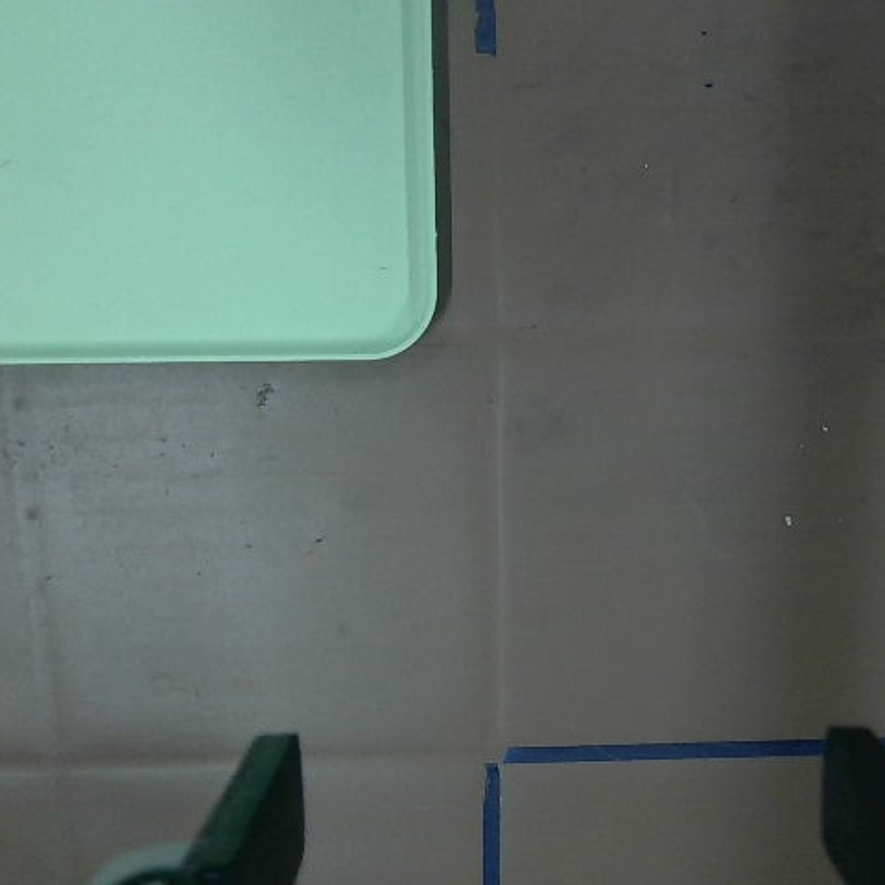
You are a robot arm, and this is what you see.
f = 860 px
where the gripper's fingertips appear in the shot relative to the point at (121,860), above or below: above
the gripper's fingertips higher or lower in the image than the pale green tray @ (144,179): lower
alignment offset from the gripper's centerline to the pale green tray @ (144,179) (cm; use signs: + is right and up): [-18, 16]
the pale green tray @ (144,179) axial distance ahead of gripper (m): 0.27
